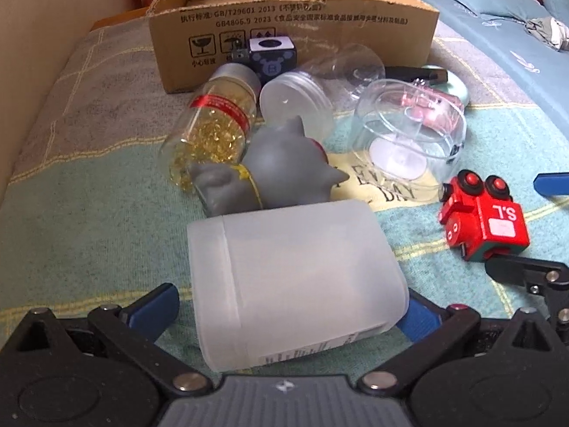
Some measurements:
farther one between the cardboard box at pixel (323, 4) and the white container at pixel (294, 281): the cardboard box
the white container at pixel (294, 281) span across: 8.7 centimetres
